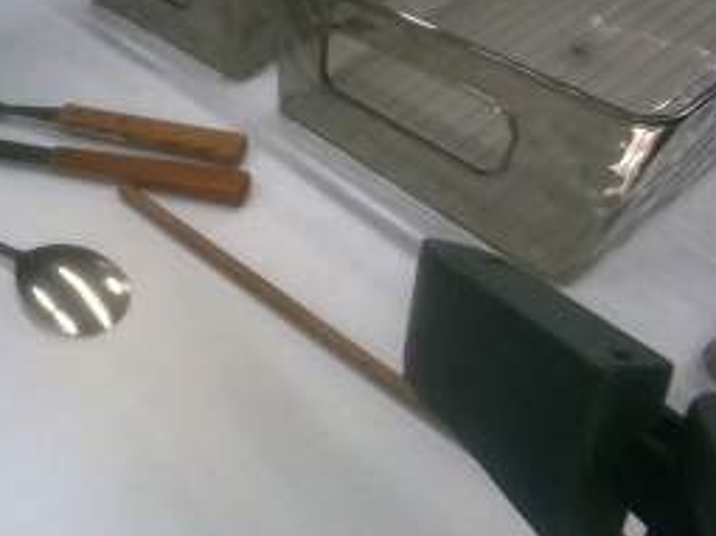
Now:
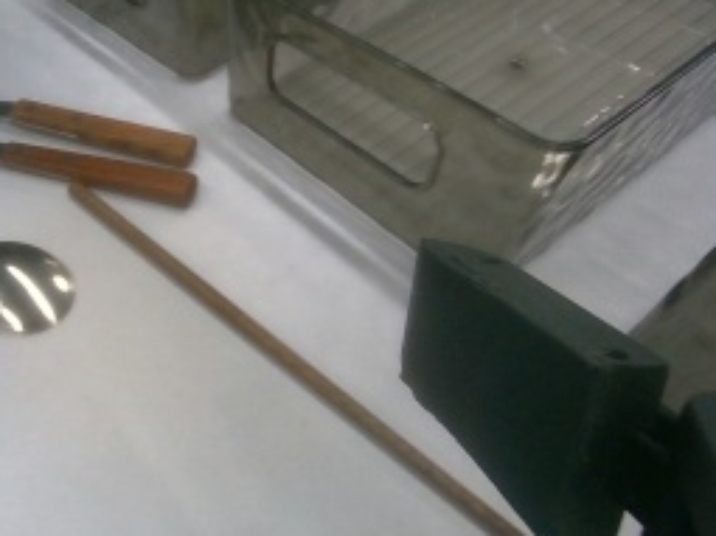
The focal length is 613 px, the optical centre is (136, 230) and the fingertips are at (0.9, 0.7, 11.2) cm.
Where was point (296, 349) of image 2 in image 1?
[364, 346]
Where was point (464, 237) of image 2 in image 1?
[536, 226]
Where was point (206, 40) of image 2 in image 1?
[252, 39]
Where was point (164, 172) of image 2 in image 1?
[215, 171]
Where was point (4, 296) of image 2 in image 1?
[56, 299]
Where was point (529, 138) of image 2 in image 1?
[616, 113]
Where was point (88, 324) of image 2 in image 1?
[144, 325]
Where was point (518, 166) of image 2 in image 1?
[601, 146]
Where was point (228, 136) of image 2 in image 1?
[280, 133]
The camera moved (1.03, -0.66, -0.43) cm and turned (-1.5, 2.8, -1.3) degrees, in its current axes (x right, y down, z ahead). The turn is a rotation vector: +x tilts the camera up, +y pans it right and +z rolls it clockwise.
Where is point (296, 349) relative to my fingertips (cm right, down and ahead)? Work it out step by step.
Match in image 1: (364, 346)
Lens distortion: small
Corrected for the turn = (364, 346) rotated by (1.5, -2.8, 1.3) degrees = (327, 332)
Disparity in x = 327 - 296 = 31 px
Pixels from centre = 327 - 136 = 191 px
Depth = (focal length * move right - pixels from centre * move ahead) / disparity = (613 * 1.03 - 191 * (-0.43)) / 31 = (631.39 - (-82.13)) / 31 = 713.52 / 31 = 23.0 cm
Right of the camera = (x - centre x) * depth / focal length = (296 - 136) * 23.0 / 613 = 6.0 cm
Down from the camera = (y - centre y) * depth / focal length = (349 - 230) * 23.0 / 613 = 4.5 cm
Offset = (right, down, depth) - fingertips = (6.0, 4.5, 23.0) - (0.9, 0.7, 11.2) = (5.1, 3.8, 11.8) cm
Between the fingers? no
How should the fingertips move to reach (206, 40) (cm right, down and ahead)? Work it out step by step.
Match in image 1: (252, 39)
Lens distortion: small
Corrected for the turn = (252, 39) rotated by (1.5, -2.8, 1.3) degrees = (227, 25)
Disparity in x = 227 - 206 = 21 px
Pixels from centre = 227 - 136 = 91 px
Depth = (focal length * move right - pixels from centre * move ahead) / disparity = (613 * 1.03 - 91 * (-0.43)) / 21 = (631.39 - (-39.13)) / 21 = 670.52 / 21 = 31.9 cm
Right of the camera = (x - centre x) * depth / focal length = (206 - 136) * 31.9 / 613 = 3.6 cm
Down from the camera = (y - centre y) * depth / focal length = (40 - 230) * 31.9 / 613 = -9.9 cm
Offset = (right, down, depth) - fingertips = (3.6, -9.9, 31.9) - (0.9, 0.7, 11.2) = (2.7, -10.6, 20.7) cm
Between the fingers? no
